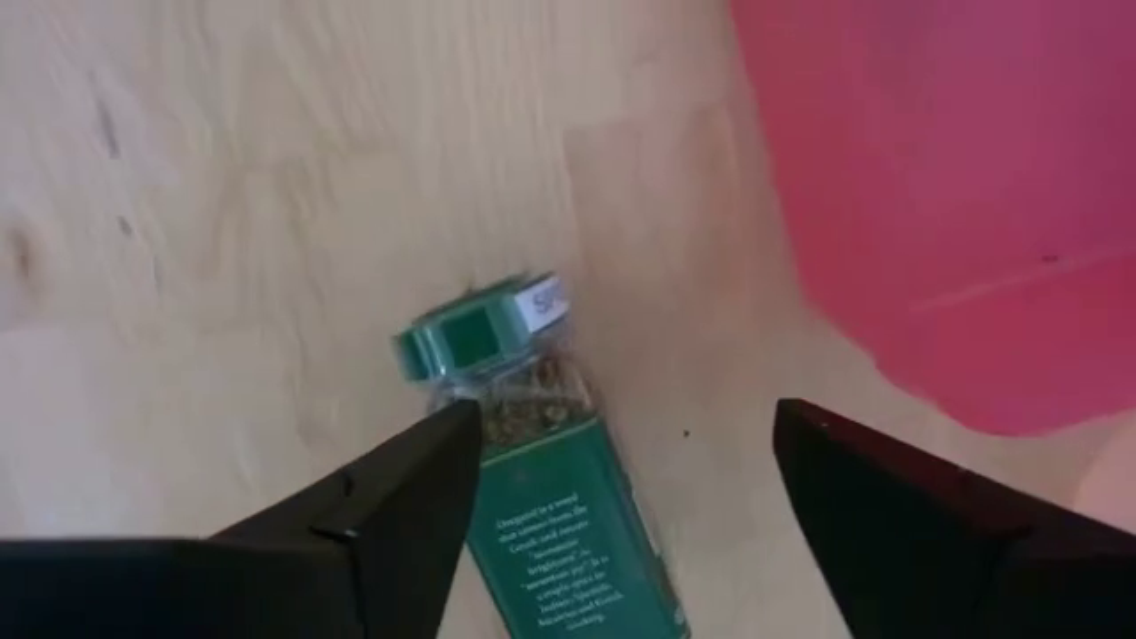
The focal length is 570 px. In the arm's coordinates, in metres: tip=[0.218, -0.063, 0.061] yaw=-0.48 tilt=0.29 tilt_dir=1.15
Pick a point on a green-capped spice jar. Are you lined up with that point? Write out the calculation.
Green-capped spice jar: at (540, 489)
Where the gripper would land: (610, 368)
Error right in the picture ≈ -0.018 m
Error up in the picture ≈ -0.022 m
Picture right, in the arm's axes = (cos(yaw), sin(yaw)) = (cos(-0.48), sin(-0.48)) = (0.887, -0.462)
Picture up, in the arm's axes = (-sin(yaw), cos(yaw)) = (0.462, 0.887)
Move = error right × picture right + error up × picture up = -0.018 × (0.887, -0.462) + (-0.022) × (0.462, 0.887) = (-0.026, -0.011) m
Goal = tip + move = (0.218, -0.063) + (-0.026, -0.011) = (0.192, -0.074) m
Length of the move = √((-0.026)² + (-0.011)²) = 0.028 m
Lined up (within 0.02 m)? 0.028 ≥ 0.02, so no
